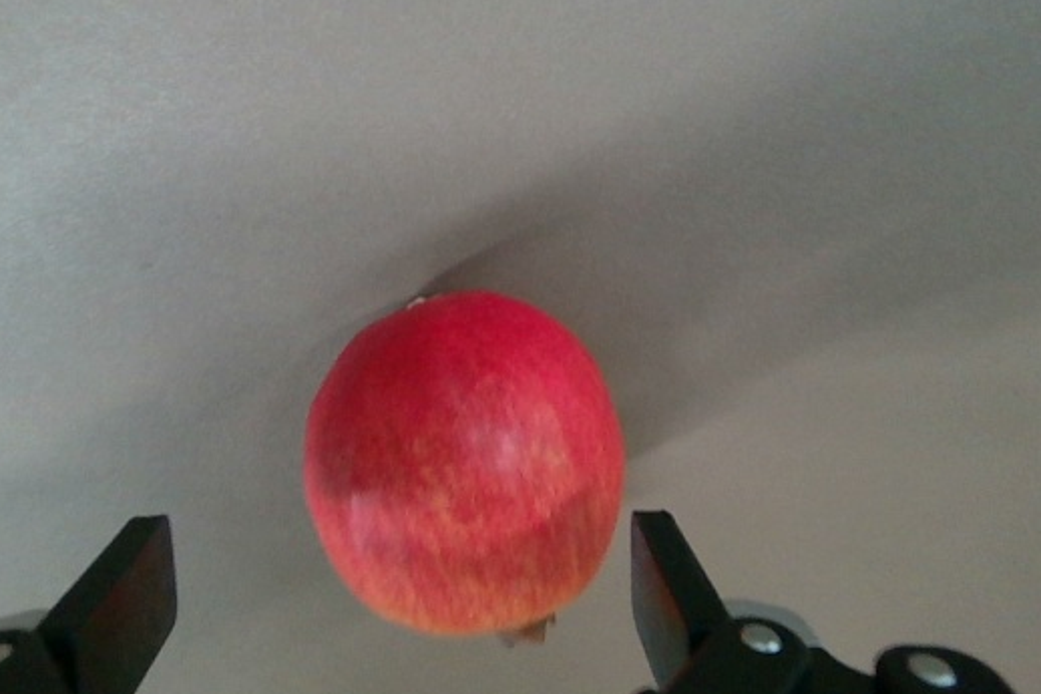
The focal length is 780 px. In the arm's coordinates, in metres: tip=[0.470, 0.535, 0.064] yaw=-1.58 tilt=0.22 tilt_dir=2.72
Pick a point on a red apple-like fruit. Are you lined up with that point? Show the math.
Red apple-like fruit: pixel (465, 447)
Where the gripper would land: (403, 527)
Error right in the picture ~ 0.013 m
Error up in the picture ~ 0.020 m
Picture right, in the arm's axes = (cos(yaw), sin(yaw)) = (cos(-1.58), sin(-1.58)) = (-0.009, -1.000)
Picture up, in the arm's axes = (-sin(yaw), cos(yaw)) = (1.000, -0.009)
Move = error right * picture right + error up * picture up = 0.013 * (-0.009, -1.000) + 0.020 * (1.000, -0.009) = (0.020, -0.013) m
Goal = tip + move = (0.470, 0.535) + (0.020, -0.013) = (0.490, 0.522) m
Distance to move = sqrt(0.020**2 + (-0.013)**2) = 0.024 m
Lined up (within 0.02 m)? 0.024 >= 0.02, so no
